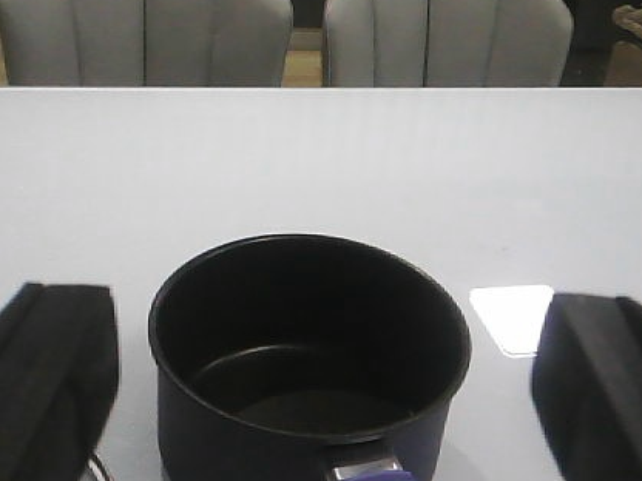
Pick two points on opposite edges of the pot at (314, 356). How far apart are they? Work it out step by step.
True span ≈ 14.4 cm
Edge pixels: (157, 399), (447, 402)
Span in the image = √((447 - 157)² + (402 - 399)²) = 290 px
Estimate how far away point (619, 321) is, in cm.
9.8
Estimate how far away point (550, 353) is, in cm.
10.3
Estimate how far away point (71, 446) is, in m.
0.088
